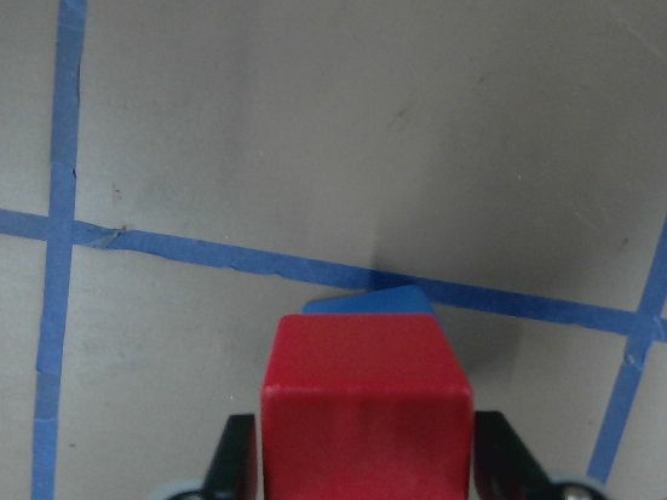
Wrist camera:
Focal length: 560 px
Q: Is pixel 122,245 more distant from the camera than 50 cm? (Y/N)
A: N.
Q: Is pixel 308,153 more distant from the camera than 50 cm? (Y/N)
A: N.
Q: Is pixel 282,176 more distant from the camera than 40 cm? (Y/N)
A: N.
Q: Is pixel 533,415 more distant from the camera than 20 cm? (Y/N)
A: Y.
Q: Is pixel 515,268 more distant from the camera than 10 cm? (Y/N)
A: Y.
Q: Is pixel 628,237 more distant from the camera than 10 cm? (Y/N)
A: Y.
